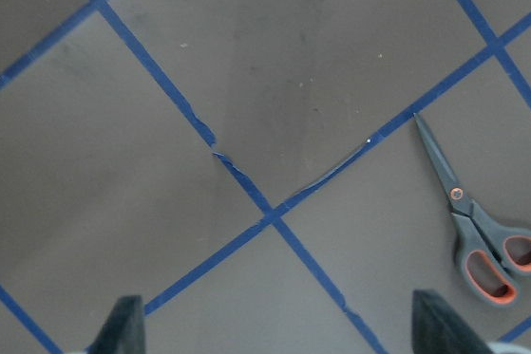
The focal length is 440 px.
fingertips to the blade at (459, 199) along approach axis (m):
0.23
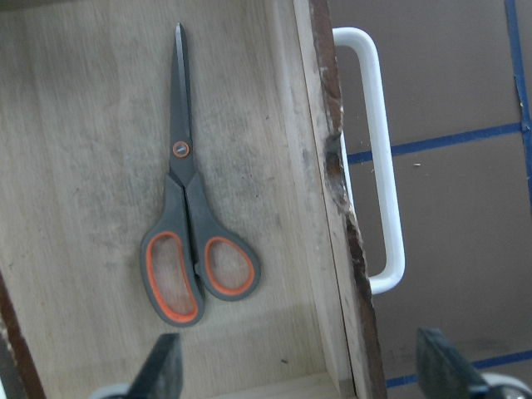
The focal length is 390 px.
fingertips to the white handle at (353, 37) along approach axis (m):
0.09
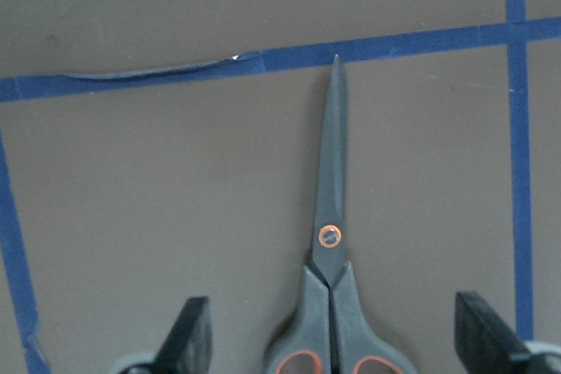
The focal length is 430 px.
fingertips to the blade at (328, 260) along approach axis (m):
0.04
